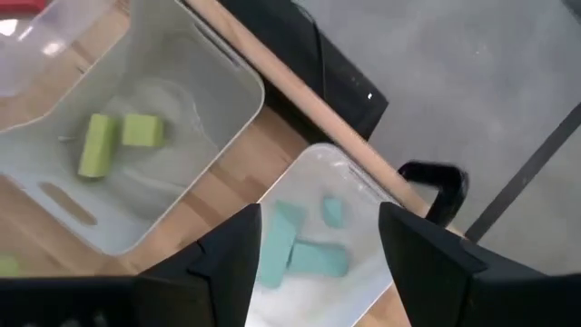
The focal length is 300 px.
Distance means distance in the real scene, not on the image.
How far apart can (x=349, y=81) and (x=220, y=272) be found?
0.67 meters

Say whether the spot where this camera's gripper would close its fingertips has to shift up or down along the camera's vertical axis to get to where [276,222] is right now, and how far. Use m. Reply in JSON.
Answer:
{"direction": "down", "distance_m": 0.044}

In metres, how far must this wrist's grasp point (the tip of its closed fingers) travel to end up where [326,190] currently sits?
0.23

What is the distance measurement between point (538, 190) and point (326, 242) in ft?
4.73

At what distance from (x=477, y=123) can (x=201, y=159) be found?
1327 mm

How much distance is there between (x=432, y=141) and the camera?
1262mm

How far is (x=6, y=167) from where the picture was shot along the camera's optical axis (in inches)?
9.21

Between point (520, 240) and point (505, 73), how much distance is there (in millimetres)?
748

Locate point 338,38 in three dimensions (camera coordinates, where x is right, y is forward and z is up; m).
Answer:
(0.174, 1.214, 0.520)

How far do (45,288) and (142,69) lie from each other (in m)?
0.33

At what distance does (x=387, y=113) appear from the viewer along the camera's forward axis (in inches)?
48.88

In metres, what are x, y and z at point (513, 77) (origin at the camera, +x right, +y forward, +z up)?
(0.963, 1.293, 0.385)

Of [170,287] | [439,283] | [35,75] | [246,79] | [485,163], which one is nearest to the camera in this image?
[170,287]

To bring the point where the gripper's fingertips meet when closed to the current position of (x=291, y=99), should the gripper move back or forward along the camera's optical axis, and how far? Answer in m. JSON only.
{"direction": "forward", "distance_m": 0.206}

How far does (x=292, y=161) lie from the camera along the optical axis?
334mm

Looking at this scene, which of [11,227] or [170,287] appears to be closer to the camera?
[170,287]

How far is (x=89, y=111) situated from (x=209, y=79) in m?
0.12

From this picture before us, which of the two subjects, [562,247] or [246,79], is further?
[562,247]

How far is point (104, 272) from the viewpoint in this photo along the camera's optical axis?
320 millimetres

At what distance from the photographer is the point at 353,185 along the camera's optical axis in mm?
329

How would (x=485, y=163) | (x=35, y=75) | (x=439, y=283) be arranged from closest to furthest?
(x=439, y=283) → (x=35, y=75) → (x=485, y=163)

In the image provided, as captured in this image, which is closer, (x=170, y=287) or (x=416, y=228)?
(x=170, y=287)

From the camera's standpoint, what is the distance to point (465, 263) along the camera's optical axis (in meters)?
0.06

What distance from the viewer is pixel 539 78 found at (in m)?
1.30

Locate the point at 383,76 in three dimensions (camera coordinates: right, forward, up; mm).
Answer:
(368, 1236, 369)

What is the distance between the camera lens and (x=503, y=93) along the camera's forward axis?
129.1 cm

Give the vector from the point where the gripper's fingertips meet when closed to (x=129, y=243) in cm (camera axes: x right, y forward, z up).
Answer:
(-15.8, 14.9, -5.2)
